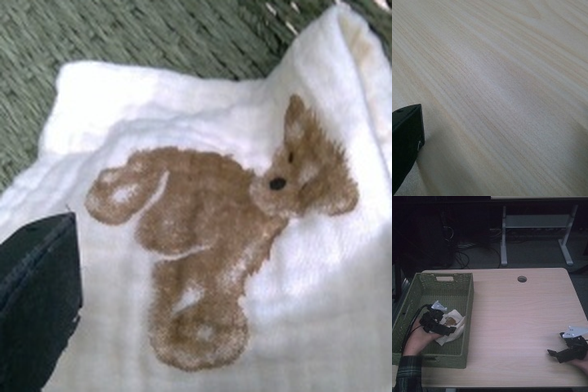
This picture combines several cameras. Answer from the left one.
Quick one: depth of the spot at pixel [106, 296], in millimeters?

Roughly 133 millimeters.

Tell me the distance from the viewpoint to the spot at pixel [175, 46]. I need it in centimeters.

Looks like 18.4 centimeters.

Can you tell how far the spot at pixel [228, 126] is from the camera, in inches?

Looks like 6.3 inches.

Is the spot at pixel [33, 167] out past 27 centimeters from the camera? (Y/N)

N

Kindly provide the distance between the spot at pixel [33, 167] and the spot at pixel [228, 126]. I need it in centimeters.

Close to 7.5 centimeters.

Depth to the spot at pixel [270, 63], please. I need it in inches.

It's 7.1 inches away.

